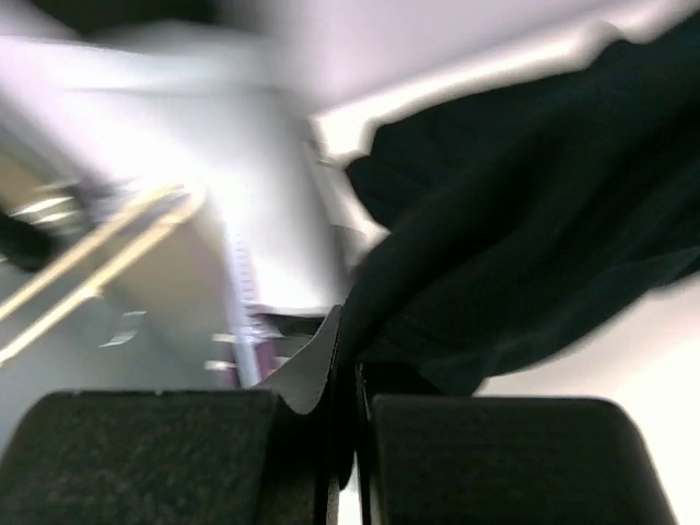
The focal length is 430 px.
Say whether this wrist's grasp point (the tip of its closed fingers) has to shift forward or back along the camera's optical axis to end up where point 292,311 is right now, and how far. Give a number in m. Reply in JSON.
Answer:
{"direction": "forward", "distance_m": 0.133}

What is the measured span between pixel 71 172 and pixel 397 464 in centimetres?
61.9

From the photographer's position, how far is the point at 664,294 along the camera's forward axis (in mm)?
384

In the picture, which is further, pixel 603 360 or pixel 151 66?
pixel 603 360

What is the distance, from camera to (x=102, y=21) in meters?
0.098

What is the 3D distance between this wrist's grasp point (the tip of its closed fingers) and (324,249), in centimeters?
9.3

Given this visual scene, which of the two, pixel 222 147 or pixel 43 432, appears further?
pixel 222 147

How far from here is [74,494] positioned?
0.030 meters

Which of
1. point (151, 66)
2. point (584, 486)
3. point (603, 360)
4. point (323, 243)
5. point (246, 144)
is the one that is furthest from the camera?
point (603, 360)

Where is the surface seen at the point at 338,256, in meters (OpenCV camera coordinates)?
(-0.010, -0.005, 0.253)

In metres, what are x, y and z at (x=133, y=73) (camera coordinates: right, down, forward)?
(-0.065, -0.056, 0.124)

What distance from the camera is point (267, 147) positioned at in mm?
161

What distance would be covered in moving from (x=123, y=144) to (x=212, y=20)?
0.493 meters

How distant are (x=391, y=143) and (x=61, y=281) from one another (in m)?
0.438

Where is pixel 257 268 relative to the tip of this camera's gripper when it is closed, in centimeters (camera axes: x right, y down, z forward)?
(-5.5, -1.5, 9.6)

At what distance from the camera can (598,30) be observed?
22.45 inches

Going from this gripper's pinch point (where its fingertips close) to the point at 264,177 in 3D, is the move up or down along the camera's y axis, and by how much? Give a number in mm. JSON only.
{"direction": "up", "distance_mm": 53}

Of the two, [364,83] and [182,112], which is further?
[364,83]

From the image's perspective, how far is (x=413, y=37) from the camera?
1.728 ft

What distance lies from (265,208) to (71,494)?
173mm

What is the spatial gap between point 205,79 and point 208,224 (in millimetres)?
413

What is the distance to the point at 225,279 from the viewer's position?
1.567 ft

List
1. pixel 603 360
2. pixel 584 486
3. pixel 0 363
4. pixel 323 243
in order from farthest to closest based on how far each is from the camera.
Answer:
1. pixel 0 363
2. pixel 603 360
3. pixel 323 243
4. pixel 584 486

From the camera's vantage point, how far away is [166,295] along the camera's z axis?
1.573 feet

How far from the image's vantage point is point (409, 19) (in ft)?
1.654

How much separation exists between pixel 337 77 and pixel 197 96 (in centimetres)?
45.0

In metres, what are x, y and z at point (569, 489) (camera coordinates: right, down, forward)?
(0.015, 0.016, 0.030)
